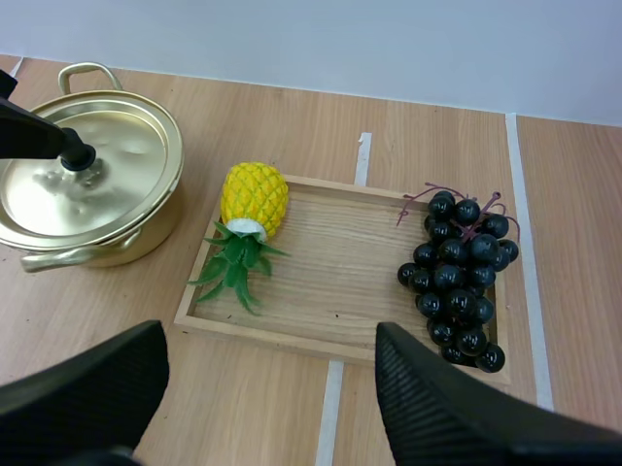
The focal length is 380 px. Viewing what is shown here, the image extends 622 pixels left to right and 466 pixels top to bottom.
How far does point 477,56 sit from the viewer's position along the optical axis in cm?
38.6

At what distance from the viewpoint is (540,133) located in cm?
42.6

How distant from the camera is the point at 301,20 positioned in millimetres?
384

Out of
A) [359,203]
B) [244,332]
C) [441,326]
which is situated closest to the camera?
[441,326]

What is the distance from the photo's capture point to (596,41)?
35.5cm

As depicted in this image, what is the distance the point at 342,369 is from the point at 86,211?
238 millimetres

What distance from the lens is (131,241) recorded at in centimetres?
29.9

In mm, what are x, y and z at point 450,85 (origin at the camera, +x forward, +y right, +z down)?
(423, 153, -169)

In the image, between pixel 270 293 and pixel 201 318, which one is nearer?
pixel 201 318

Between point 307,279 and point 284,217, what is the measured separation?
2.63 inches

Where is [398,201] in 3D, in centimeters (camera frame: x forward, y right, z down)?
(36.0, 8.1, -3.3)

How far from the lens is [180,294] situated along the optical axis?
1.104 feet

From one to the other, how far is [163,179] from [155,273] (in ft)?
0.306

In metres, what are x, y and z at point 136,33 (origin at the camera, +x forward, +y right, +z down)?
(0.430, -0.204, -0.233)

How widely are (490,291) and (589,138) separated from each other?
0.814 feet

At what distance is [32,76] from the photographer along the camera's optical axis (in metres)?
0.473

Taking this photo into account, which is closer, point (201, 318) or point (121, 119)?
point (201, 318)

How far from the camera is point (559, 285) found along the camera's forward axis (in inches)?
13.37

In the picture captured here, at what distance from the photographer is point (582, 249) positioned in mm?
357

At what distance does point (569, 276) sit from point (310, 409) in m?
0.261

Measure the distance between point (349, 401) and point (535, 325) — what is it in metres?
0.173

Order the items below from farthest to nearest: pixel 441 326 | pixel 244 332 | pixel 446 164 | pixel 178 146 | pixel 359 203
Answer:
pixel 446 164 > pixel 359 203 > pixel 178 146 > pixel 244 332 > pixel 441 326
